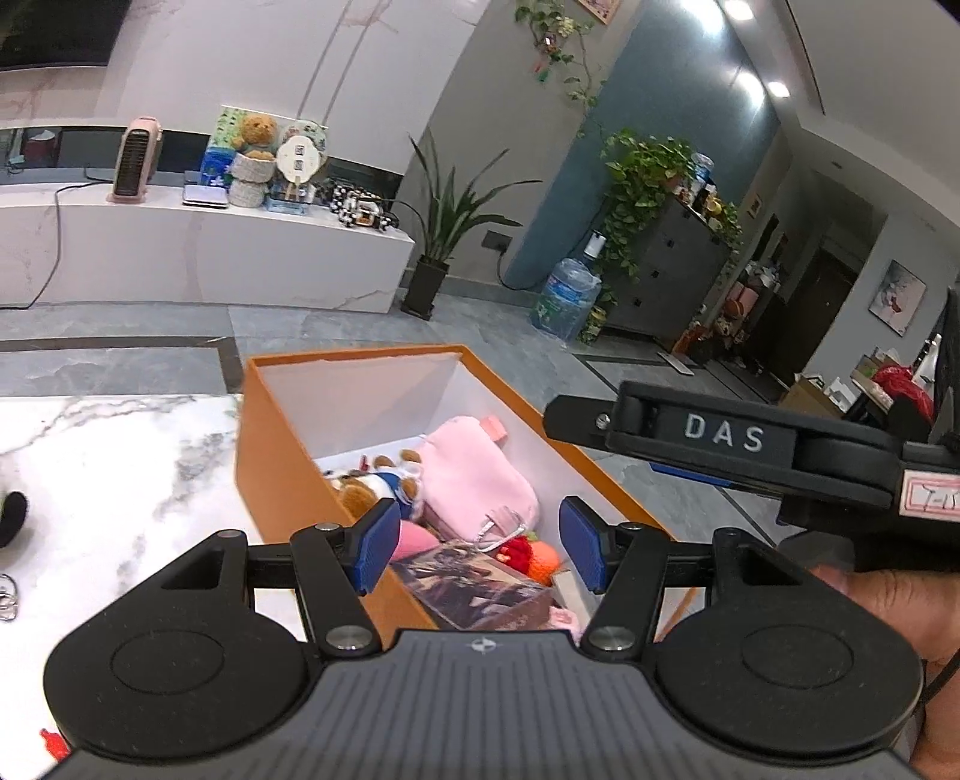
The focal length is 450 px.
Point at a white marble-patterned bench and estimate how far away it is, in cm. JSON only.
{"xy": [108, 456], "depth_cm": 26.4}
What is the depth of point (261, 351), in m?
1.136
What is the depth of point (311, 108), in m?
1.188
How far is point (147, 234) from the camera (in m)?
0.928
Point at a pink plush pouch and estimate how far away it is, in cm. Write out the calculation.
Location: (480, 474)
Edges: (432, 518), (506, 459)
Size in the image = sqrt((506 - 432)**2 + (518 - 459)**2) = 95 px
Physical size ~ 7.9 cm
Depth = focal length * physical size / size in the image = 450 * 7.9 / 95 = 37.4 cm
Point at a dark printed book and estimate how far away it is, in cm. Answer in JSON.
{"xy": [474, 585], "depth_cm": 22.6}
